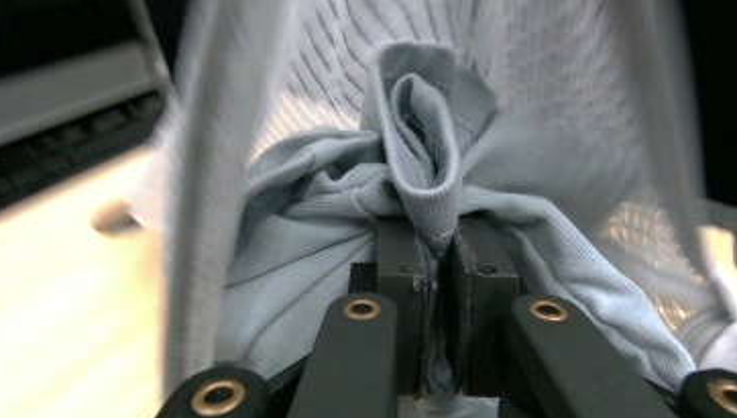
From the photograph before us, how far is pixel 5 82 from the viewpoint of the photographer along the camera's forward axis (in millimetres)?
1416

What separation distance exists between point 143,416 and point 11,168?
1788mm

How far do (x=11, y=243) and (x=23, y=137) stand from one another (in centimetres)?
158.0

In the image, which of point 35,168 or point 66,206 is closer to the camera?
point 66,206

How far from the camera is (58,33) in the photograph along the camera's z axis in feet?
4.73

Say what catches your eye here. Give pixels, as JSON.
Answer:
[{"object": "mesh bag", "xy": [569, 90]}]

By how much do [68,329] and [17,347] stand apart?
2.7 centimetres

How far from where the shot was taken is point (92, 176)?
1.399ft

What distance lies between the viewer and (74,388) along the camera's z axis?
254mm

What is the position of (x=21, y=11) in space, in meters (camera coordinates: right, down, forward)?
(-1.041, -0.594, 1.376)

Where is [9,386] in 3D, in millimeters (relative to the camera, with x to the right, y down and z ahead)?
(-203, 100, 257)

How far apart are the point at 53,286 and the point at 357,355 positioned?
33.7 cm

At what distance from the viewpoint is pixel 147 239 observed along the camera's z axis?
0.35m

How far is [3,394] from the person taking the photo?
254 mm

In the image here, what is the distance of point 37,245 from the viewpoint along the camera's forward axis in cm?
35.1

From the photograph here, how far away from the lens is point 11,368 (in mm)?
267

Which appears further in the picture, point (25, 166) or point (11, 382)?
point (25, 166)

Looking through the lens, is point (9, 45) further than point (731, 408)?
Yes
